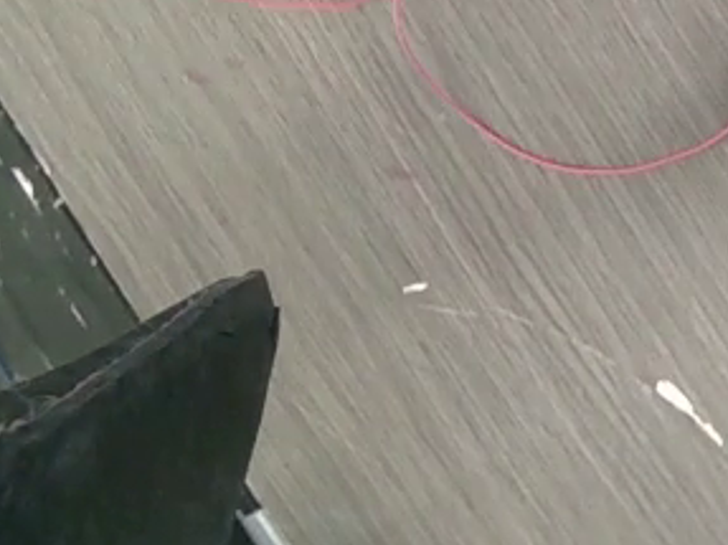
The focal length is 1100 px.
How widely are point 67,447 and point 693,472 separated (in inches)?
9.90

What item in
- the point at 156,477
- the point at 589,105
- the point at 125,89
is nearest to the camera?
the point at 156,477

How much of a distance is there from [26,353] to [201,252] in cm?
8.6

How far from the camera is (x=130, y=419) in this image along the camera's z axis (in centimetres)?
11.3

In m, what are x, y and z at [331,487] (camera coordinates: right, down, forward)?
(-0.009, 0.070, 0.376)

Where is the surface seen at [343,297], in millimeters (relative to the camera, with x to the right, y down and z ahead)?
(-5, 7, 351)

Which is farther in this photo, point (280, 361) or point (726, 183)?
point (280, 361)

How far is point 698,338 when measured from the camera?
0.992 feet

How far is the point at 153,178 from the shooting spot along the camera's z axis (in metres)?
0.369

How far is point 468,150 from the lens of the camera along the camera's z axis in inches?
12.47

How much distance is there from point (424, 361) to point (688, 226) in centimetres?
9.5

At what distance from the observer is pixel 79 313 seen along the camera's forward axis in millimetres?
400

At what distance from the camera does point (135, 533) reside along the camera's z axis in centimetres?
11.5

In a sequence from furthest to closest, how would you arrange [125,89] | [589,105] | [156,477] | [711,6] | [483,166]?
[125,89]
[483,166]
[589,105]
[711,6]
[156,477]

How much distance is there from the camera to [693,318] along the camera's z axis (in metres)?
0.301

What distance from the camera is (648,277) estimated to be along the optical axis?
11.95 inches

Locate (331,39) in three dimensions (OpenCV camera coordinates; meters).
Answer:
(-0.009, -0.069, 0.325)

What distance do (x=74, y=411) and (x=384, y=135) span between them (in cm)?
23.1

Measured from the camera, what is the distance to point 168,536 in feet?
0.406

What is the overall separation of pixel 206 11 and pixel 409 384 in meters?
0.130

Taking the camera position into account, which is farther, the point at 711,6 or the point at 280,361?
the point at 280,361
